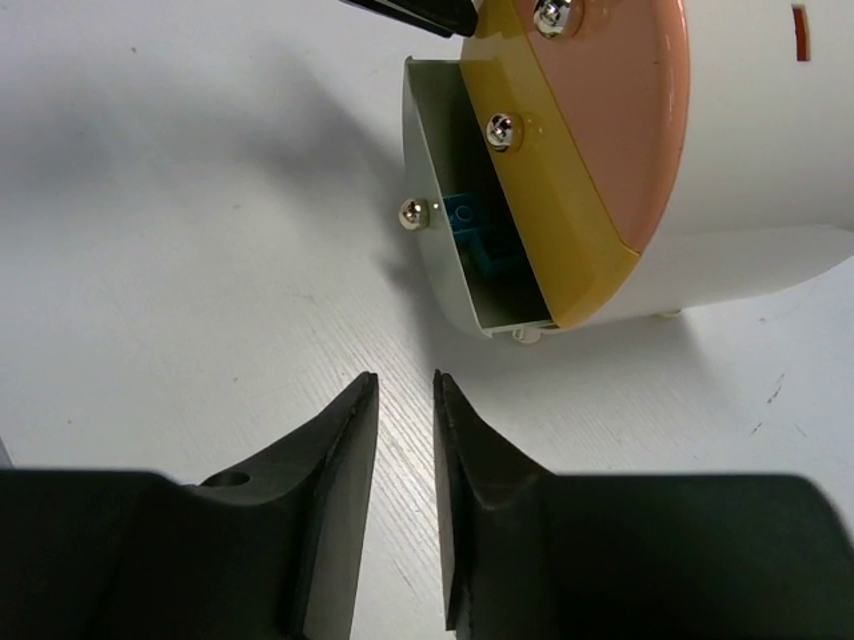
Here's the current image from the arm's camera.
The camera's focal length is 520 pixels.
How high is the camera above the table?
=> 35.0 centimeters
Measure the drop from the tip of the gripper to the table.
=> 20.8 centimeters
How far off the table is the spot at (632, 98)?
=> 22.0 centimeters
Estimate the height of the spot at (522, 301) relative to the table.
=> 5.6 centimeters
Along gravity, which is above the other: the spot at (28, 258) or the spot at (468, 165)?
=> the spot at (468, 165)
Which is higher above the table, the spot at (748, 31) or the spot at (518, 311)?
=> the spot at (748, 31)
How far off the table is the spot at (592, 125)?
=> 19.6 centimeters
